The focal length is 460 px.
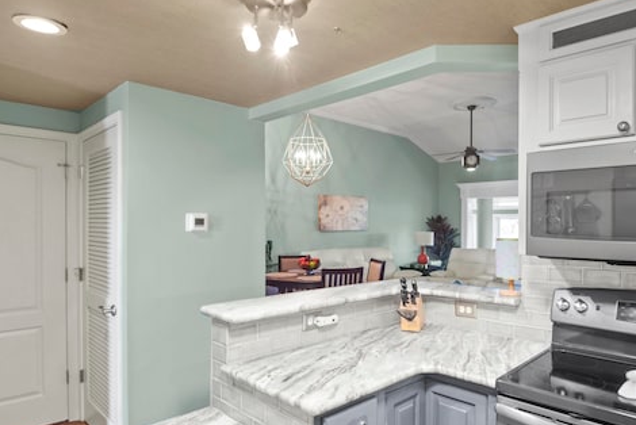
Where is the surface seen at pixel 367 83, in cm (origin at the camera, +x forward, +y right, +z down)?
(242, 27, -69)

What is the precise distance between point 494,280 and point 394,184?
2657 millimetres

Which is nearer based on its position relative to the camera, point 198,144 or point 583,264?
point 583,264

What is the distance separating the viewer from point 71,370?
3.57m

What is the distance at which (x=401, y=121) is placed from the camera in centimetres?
758

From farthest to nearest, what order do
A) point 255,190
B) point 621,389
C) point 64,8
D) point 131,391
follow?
point 255,190 > point 131,391 > point 64,8 > point 621,389

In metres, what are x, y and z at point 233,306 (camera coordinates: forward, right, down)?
(2.08, -0.37, 0.41)

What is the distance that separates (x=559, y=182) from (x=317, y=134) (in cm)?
531

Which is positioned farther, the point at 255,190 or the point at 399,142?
the point at 399,142

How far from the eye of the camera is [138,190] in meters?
2.84

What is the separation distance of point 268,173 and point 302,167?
1119 millimetres

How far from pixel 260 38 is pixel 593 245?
5.20 feet

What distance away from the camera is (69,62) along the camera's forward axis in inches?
96.6

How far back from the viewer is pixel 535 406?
1528 mm

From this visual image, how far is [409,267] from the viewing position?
8237mm

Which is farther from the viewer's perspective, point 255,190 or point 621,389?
point 255,190

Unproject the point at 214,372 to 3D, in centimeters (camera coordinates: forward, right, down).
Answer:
(204, -44, 68)

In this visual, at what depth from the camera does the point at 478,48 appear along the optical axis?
81.0 inches

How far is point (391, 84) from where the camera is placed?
2412 mm

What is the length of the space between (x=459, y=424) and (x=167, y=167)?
2.18m

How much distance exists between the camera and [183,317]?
305 cm

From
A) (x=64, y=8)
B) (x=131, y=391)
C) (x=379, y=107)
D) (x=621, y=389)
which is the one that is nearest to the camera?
(x=621, y=389)

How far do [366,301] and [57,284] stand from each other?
2.39 meters
